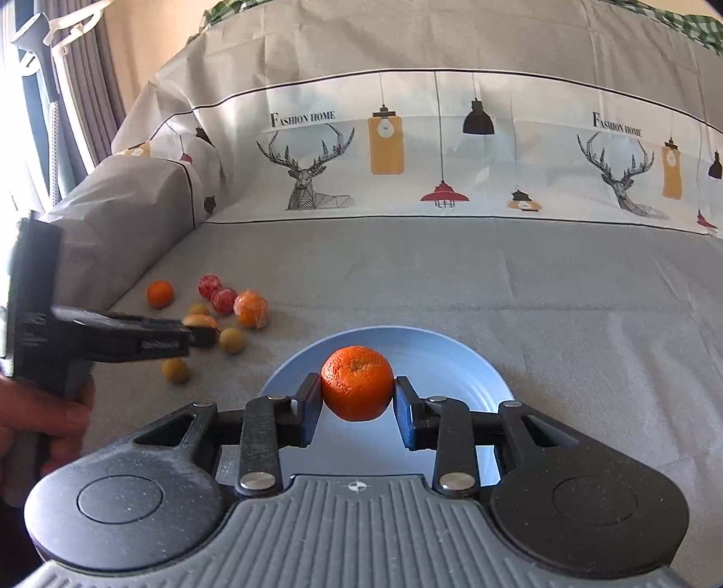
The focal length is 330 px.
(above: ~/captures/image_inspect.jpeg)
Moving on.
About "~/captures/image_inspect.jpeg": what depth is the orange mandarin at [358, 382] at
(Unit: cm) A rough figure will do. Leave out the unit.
14
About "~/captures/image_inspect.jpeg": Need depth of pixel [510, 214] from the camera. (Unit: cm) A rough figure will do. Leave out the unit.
49
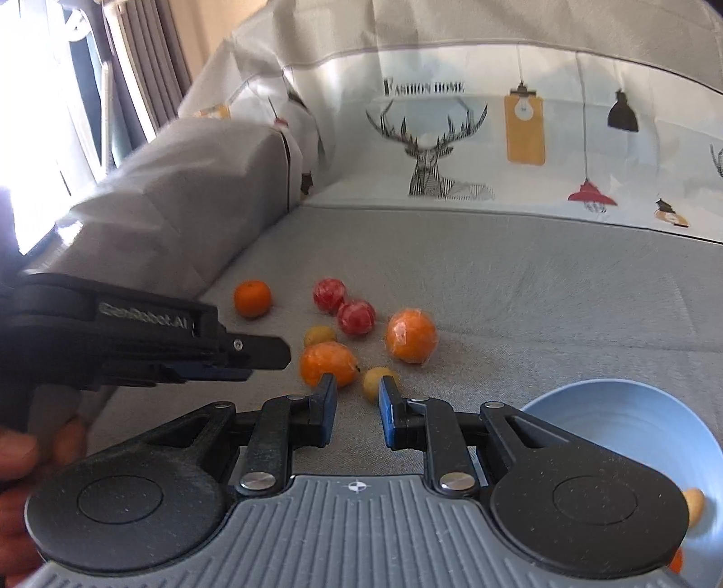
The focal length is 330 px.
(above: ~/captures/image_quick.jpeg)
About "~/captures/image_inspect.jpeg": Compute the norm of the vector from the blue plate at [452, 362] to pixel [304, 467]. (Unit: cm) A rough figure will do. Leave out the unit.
15
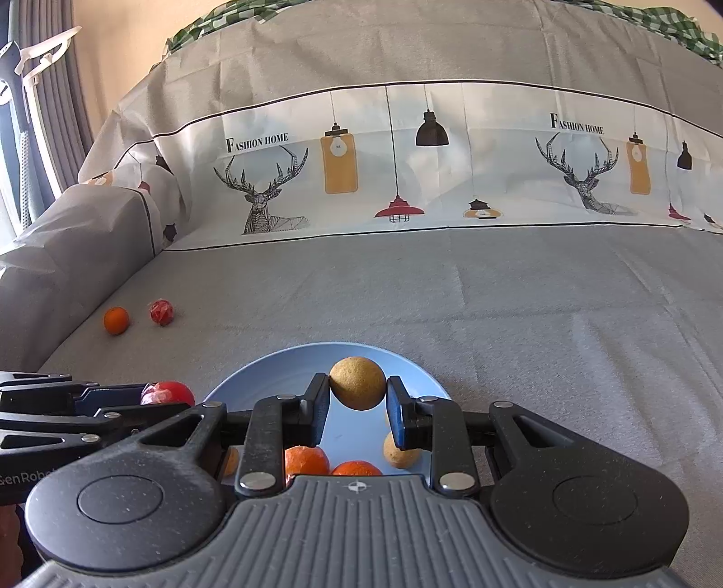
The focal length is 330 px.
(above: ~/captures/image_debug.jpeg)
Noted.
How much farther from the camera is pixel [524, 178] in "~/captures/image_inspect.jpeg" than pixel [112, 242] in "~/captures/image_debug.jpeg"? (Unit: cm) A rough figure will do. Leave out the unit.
11
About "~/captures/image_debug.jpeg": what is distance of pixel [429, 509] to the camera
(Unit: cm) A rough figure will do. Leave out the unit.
5
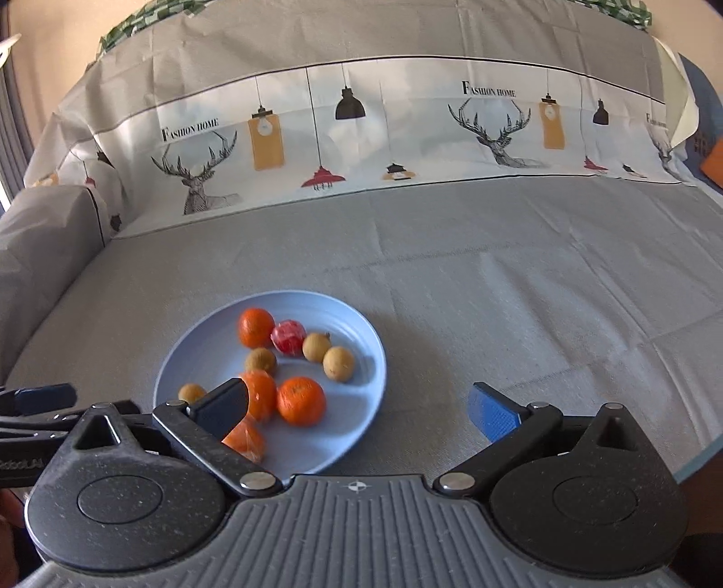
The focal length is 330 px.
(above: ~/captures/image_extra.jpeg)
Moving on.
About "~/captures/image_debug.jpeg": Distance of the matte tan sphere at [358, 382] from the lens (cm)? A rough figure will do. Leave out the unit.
13
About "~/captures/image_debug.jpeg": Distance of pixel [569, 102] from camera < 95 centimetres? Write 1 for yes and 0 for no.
1
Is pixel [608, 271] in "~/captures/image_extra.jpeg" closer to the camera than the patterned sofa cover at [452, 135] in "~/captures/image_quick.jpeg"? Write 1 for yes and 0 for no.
1
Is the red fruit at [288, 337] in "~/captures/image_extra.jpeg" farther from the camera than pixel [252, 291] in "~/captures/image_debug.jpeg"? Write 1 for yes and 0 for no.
0
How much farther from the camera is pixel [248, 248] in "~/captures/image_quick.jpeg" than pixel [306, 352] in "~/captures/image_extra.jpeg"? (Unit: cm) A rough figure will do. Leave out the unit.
13
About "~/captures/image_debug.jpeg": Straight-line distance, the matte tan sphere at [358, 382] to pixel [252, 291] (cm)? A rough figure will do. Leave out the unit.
33
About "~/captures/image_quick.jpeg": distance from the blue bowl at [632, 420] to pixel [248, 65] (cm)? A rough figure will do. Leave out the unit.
74
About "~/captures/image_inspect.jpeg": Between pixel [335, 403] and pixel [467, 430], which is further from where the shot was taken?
pixel [335, 403]
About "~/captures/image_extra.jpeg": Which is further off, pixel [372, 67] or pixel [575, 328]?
pixel [372, 67]
